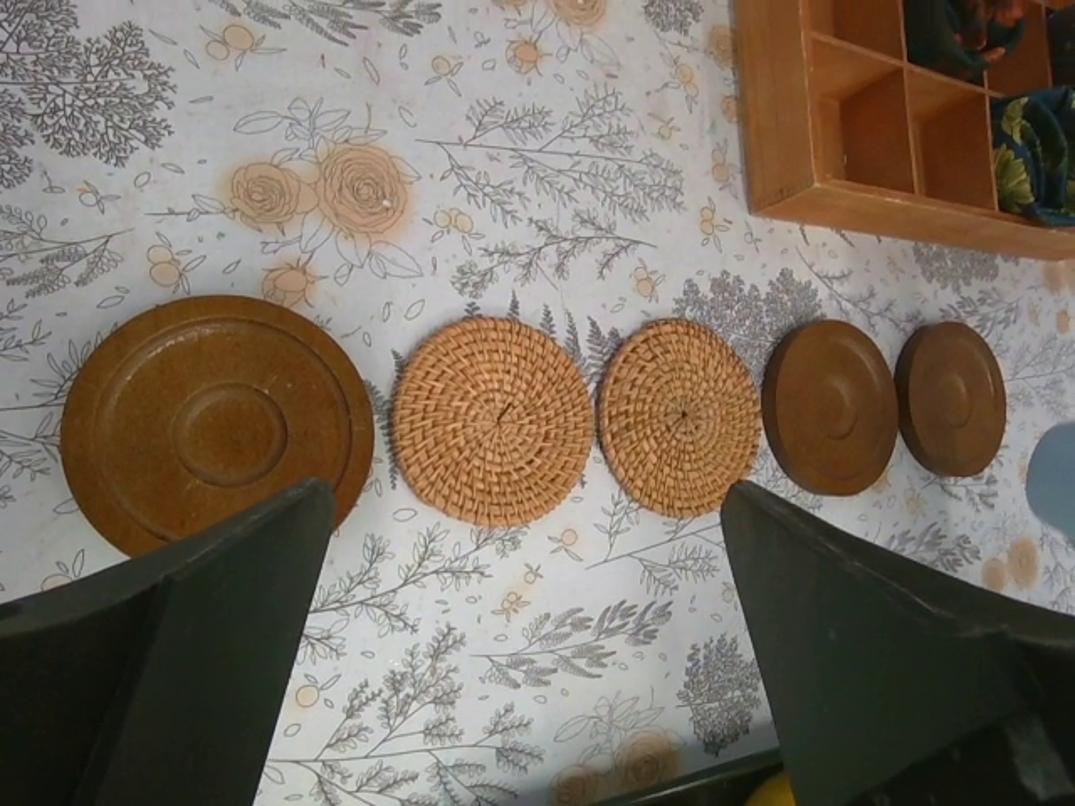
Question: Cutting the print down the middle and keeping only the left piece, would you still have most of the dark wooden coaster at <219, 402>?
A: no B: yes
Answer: B

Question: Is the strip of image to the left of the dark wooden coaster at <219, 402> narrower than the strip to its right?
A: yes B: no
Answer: A

